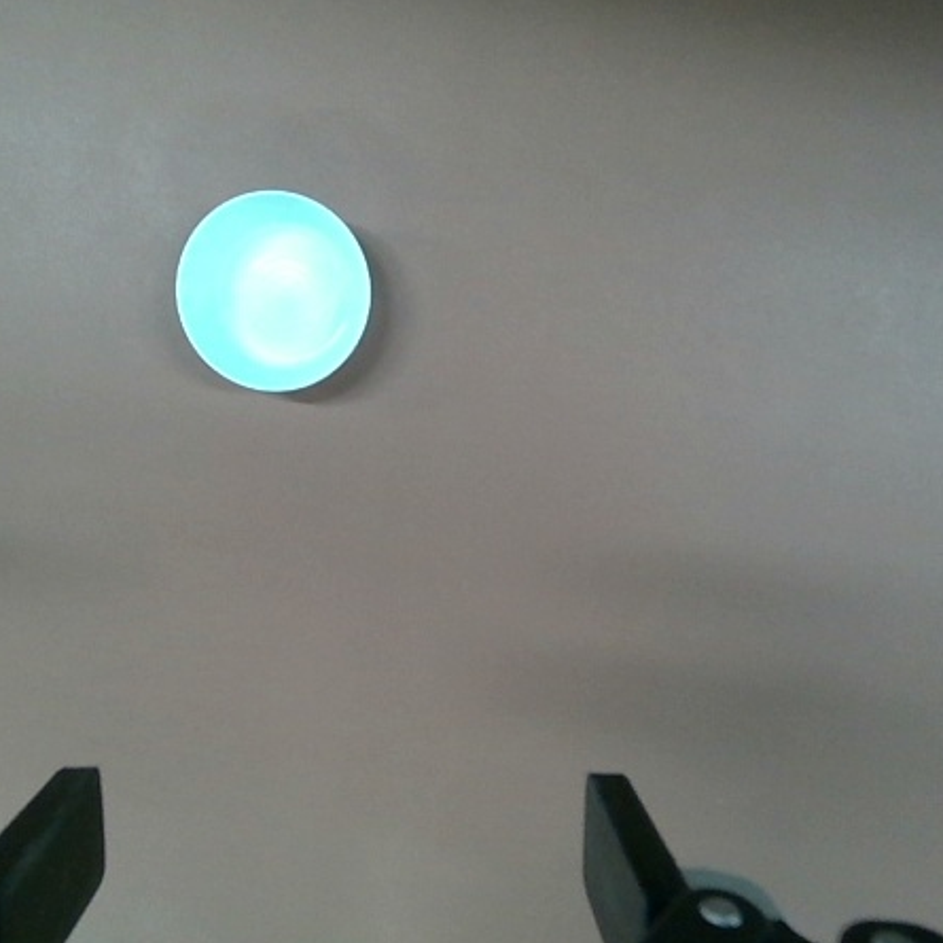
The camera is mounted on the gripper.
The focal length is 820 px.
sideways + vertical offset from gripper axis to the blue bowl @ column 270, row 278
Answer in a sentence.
Move the gripper 2.9 inches to the left and 6.1 inches up.
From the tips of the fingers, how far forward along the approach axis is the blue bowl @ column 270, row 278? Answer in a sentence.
Counting only the direction the gripper points, the blue bowl is ahead of the jaw tips by 15.6 inches.
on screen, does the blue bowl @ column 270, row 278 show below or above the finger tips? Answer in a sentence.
The blue bowl @ column 270, row 278 appears above the finger tips in the image.
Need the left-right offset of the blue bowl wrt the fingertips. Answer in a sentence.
The lateral shift required before the jaws line up with the blue bowl is 2.9 inches to the left.
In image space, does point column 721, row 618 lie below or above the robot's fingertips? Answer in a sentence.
In the image, point column 721, row 618 is above the robot's fingertips.
